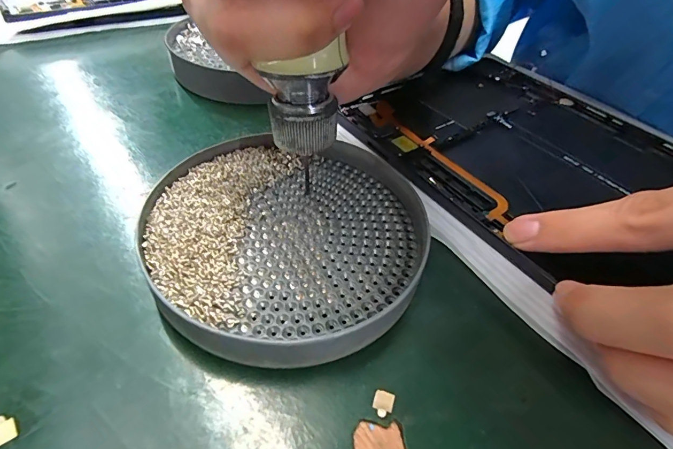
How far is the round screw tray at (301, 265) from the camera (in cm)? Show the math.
Edge pixels: (139, 251), (429, 251)
Actual span ≈ 12.1 cm
Apparent span = 429 - 139 = 290 px
Focal length ≈ 390 px
Depth = focal length · actual span / apparent span = 390 · 12.1 / 290 = 16.3 cm
